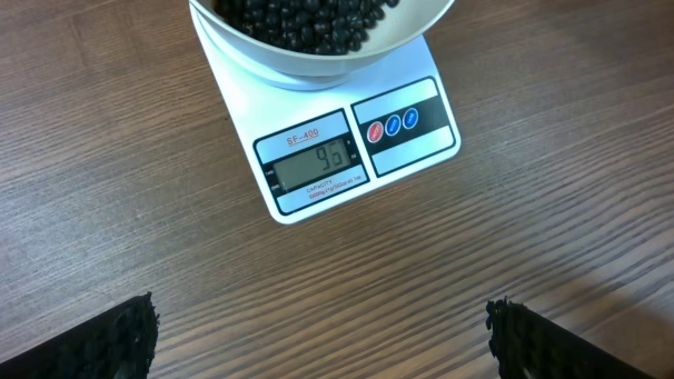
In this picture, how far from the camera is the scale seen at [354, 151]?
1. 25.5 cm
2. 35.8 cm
1.
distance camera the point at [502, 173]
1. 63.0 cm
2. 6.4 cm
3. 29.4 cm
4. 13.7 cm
3.
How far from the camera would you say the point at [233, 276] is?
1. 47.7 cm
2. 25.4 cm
2.
